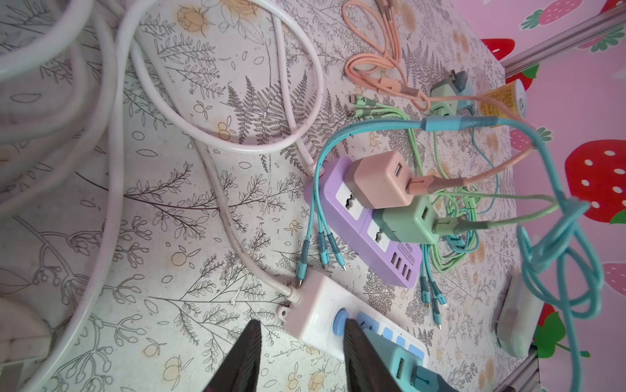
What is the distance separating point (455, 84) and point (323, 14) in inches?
10.97

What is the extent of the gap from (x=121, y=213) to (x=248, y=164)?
0.298 ft

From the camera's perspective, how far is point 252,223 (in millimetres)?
184

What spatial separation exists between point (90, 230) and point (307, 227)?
0.15 meters

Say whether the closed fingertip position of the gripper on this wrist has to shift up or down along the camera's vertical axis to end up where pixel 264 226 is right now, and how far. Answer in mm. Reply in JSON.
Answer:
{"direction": "up", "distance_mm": 34}

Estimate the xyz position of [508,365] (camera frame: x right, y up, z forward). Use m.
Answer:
(0.437, -0.317, 0.464)

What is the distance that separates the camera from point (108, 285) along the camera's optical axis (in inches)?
5.21

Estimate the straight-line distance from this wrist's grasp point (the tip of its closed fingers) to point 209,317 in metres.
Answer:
0.10

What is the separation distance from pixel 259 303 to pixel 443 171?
349 millimetres

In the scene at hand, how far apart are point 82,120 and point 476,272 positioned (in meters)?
0.56

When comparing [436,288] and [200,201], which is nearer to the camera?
[200,201]

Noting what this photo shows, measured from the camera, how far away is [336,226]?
0.724 ft

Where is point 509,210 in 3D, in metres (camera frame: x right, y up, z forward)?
(0.515, -0.010, 0.545)

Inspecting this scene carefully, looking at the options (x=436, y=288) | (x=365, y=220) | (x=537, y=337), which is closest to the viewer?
(x=365, y=220)

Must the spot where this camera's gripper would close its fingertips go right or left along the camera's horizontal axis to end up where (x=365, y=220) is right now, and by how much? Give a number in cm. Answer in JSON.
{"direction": "right", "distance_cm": 6.2}

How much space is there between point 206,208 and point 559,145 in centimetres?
84.1

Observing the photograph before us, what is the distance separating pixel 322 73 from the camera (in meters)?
0.22

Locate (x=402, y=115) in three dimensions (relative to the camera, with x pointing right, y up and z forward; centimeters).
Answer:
(13.9, 11.9, 30.8)

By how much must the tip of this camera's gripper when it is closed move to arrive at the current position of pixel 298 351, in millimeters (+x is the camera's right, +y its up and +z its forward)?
(-4, -72, 104)

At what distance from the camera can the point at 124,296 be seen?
136mm

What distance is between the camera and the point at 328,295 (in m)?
0.18

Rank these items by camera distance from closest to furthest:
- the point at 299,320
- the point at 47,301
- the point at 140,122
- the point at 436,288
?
1. the point at 47,301
2. the point at 140,122
3. the point at 299,320
4. the point at 436,288

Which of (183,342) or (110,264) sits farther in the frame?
(183,342)

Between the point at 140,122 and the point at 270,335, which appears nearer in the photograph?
the point at 140,122

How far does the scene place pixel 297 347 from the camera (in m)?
0.20

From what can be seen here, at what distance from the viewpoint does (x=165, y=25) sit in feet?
0.52

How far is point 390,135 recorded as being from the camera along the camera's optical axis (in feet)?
0.97
